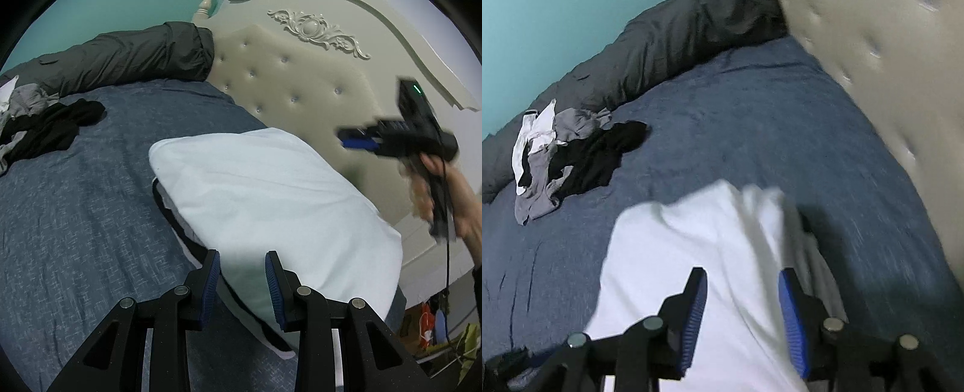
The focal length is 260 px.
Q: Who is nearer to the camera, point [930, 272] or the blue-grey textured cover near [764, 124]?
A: point [930, 272]
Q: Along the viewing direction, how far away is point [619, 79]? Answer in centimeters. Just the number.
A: 73.8
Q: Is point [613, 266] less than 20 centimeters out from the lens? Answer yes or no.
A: No
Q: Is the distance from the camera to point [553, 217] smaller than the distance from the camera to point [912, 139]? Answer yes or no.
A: No
